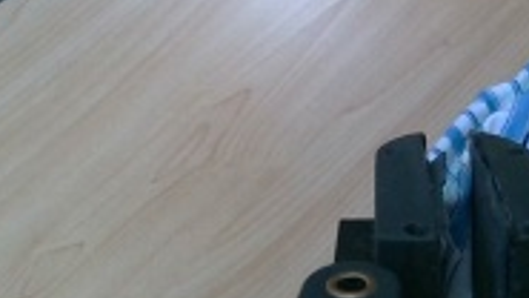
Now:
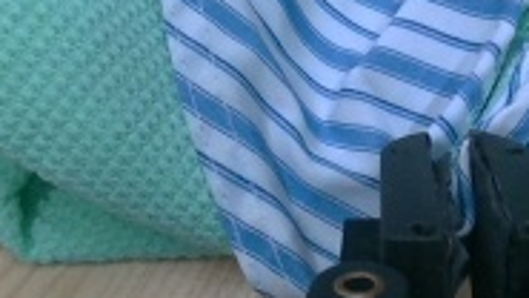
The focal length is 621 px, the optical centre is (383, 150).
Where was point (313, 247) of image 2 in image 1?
out of view
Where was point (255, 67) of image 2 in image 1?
out of view
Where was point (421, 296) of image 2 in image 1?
on the gripper
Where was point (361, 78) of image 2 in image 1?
out of view
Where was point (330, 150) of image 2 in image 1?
out of view
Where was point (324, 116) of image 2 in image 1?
out of view
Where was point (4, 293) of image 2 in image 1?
out of view
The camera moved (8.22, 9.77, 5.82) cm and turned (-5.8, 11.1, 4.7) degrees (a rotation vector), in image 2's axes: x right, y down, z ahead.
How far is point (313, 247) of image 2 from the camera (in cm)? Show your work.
Same point in image 1: out of view, so can't triangulate
Depth ≈ 9.4 cm
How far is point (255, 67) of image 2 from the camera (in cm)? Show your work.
Same point in image 1: out of view, so can't triangulate
Depth ≈ 9.4 cm
